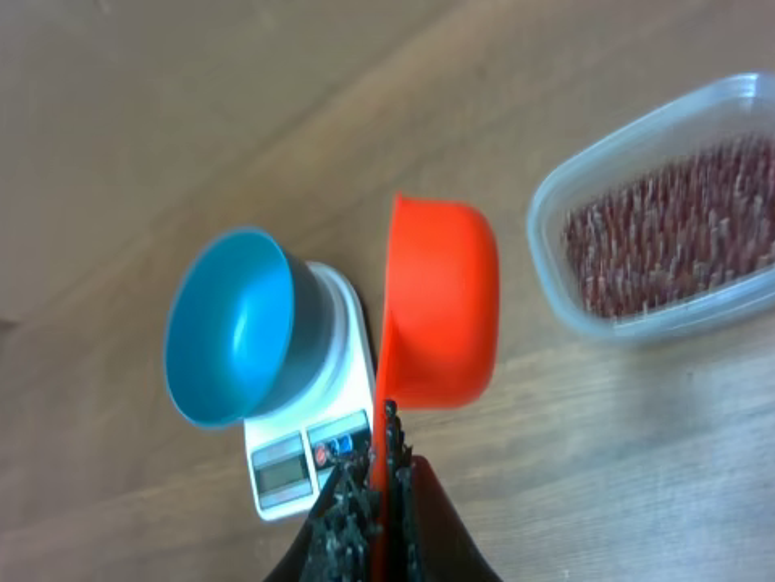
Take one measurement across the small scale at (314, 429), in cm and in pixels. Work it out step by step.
Real size ≈ 20.7 cm
Opposite edges: (271, 519), (359, 302)
Size in pixels = √((359 - 271)² + (519 - 302)²) = 234 px
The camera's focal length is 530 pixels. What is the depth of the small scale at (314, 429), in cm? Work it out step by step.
Distance = focal length · real size / size in pixels = 530 · 20.7 / 234 = 46.9 cm
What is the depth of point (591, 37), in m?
0.421
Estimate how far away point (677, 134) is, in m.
0.304
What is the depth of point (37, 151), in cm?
61.7
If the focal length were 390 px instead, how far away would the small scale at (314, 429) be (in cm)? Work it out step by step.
Distance = focal length · real size / size in pixels = 390 · 20.7 / 234 = 34.5 cm
